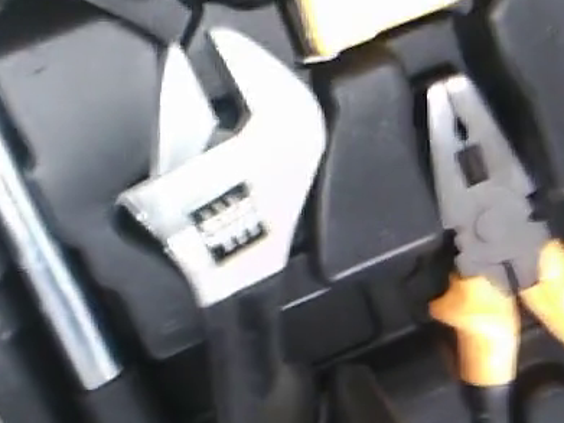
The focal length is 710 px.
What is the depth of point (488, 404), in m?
0.194
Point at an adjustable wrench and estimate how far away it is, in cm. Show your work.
Location: (221, 205)
Opposite edges: (137, 219), (290, 248)
Apparent size = √((290 − 137)² + (248 − 219)²) = 156 px
Actual size ≈ 3.6 cm
Distance from the camera = focal length × actual size / apparent size = 710 × 3.6 / 156 = 16.4 cm
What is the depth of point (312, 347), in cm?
19.7
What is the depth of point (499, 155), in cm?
18.0
